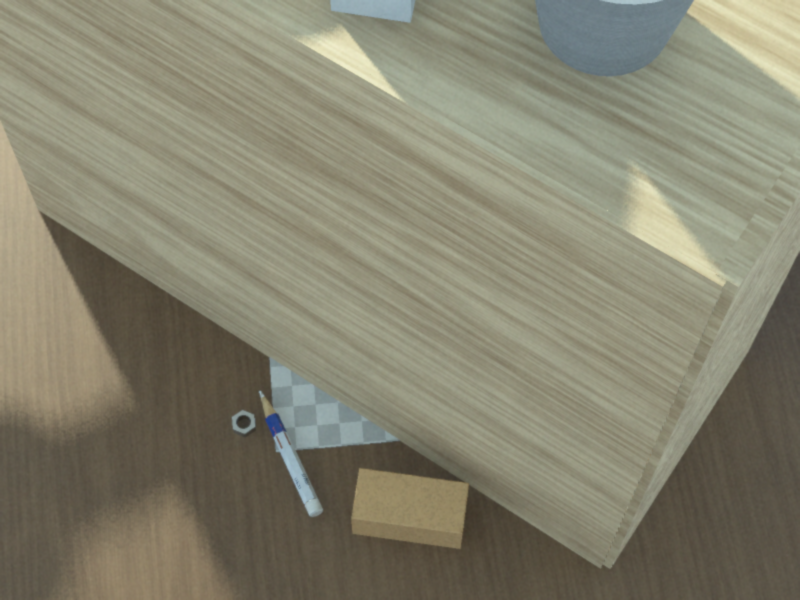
1. If I'm looking through this camera, how far away is the box at <409, 508>? In inches, please.
44.0 in
2. Depth to the pencil at <291, 459>, please. In inches, please.
45.7 in
3. Report the depth value at the nut at <240, 417>. In inches, please.
46.4 in
4. From this vantage point, how far off is the spot at pixel <311, 382>? In inches, please.
47.0 in
5. What is the depth value of the spot at pixel <446, 513>? In inches, please.
43.9 in
6. depth of the spot at pixel <338, 64>
In inches, please.
30.2 in
7. How far is the spot at pixel <183, 234> from where the picture was taken? In inches, please.
43.2 in
